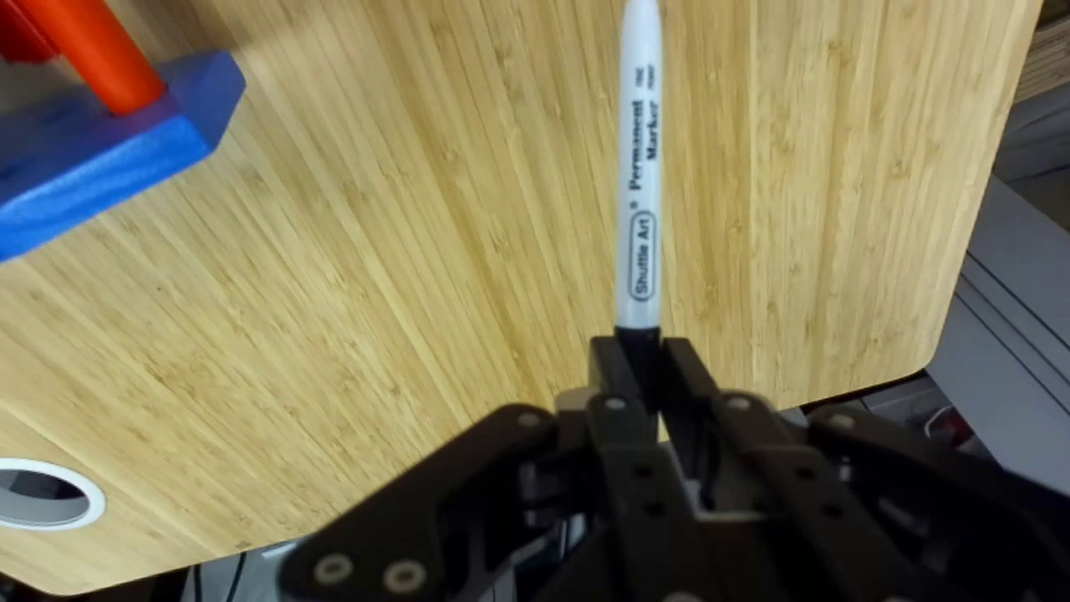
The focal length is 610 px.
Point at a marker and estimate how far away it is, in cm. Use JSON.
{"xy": [639, 185], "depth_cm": 15.1}
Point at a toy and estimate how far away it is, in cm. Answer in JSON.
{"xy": [109, 167], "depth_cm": 18.2}
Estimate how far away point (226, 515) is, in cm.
49.0
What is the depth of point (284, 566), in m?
0.082
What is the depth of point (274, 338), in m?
0.368
